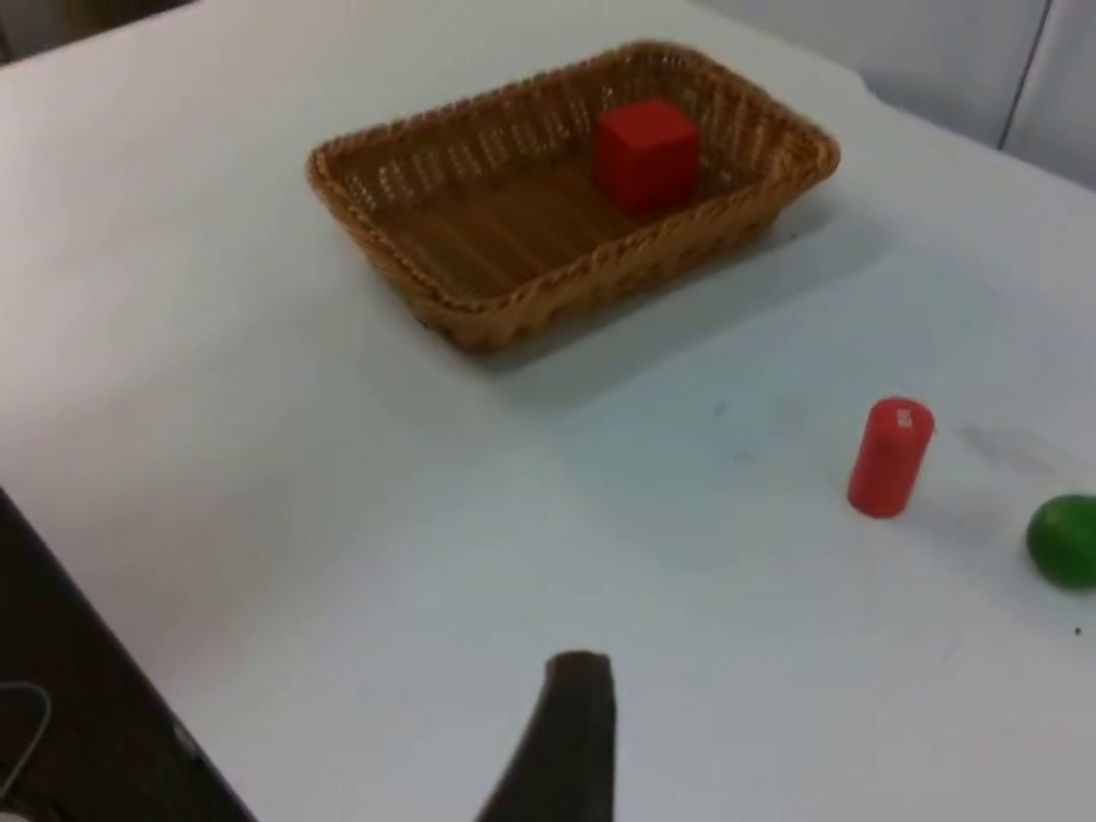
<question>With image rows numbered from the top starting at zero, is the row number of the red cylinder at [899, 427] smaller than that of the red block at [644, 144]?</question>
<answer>no</answer>
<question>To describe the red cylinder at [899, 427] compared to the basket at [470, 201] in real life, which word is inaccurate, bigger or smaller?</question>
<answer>bigger</answer>
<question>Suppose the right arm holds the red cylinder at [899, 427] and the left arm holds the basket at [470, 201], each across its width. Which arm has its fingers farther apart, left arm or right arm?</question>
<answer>left arm</answer>
